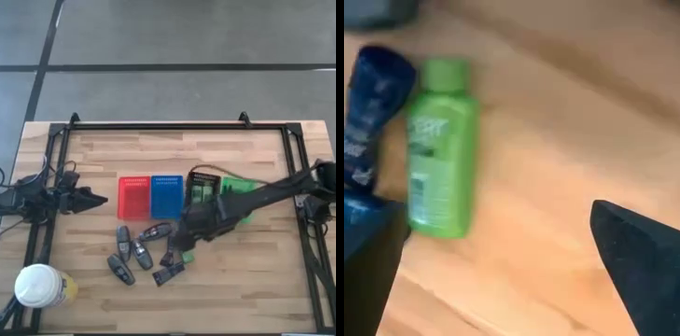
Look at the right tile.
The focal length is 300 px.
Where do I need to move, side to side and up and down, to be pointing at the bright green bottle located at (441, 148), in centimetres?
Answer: Left: 3.1 cm and up: 0.9 cm
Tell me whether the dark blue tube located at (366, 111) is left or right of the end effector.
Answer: Left
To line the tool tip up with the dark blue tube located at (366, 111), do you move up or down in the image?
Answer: Up
